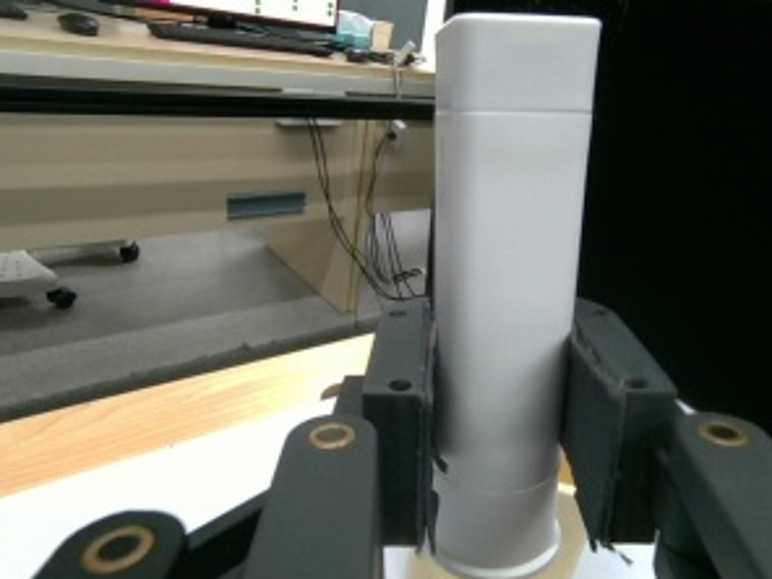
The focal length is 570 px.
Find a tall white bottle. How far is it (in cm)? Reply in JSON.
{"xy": [517, 58], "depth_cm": 7.5}
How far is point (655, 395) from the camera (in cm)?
7.4
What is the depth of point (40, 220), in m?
1.190
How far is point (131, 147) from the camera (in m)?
1.224
